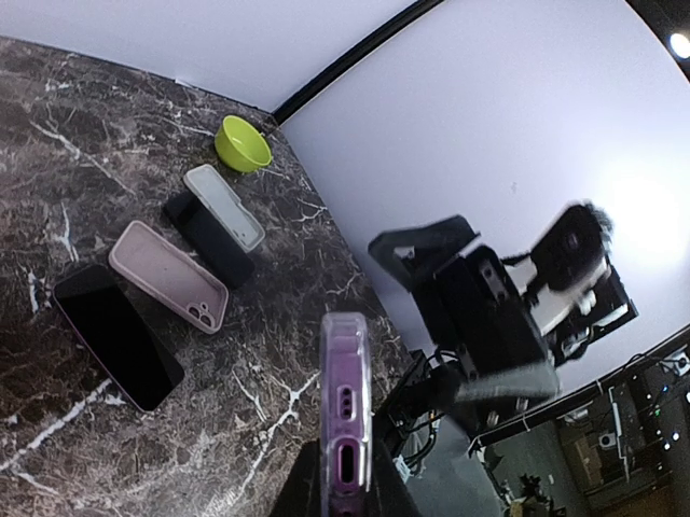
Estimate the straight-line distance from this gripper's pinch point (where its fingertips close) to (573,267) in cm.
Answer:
17.0

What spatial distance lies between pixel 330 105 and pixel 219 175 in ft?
1.566

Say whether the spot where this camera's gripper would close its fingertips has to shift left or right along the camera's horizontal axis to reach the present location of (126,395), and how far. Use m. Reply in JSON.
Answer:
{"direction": "left", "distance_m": 0.185}

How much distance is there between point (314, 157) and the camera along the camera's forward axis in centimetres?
96.4

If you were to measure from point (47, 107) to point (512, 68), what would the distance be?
0.894m

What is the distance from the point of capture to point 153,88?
1.767 ft

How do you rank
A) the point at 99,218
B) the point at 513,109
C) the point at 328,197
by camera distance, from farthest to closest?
the point at 328,197 → the point at 513,109 → the point at 99,218

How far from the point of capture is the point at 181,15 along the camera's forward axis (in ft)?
1.662

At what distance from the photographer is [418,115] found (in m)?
0.831

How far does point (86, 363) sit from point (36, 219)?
152mm

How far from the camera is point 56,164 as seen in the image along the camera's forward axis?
323 mm

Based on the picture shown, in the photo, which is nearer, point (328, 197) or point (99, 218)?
point (99, 218)

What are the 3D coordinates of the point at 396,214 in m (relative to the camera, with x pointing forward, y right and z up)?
(0.885, 0.146, 0.109)

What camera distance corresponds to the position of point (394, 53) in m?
0.838

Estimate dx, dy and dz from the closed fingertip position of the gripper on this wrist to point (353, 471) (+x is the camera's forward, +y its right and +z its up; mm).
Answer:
(-22, 1, 9)

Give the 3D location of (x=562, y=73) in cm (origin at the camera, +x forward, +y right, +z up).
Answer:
(66.2, 51.7, 42.5)

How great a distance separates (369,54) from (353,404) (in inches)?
38.47

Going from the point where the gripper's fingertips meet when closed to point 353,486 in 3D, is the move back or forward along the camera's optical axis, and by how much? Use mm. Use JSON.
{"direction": "back", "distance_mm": 25}

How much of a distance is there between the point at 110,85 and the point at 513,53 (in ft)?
2.733

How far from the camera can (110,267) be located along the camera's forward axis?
1.097 feet

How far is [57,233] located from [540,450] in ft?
19.133

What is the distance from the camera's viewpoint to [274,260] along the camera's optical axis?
58.5cm

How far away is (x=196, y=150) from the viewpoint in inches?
22.14

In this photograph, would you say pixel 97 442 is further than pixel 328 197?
No

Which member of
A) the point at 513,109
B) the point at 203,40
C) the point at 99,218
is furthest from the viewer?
the point at 513,109

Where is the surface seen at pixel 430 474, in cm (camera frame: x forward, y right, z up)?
(60.8, 18.0, -40.9)
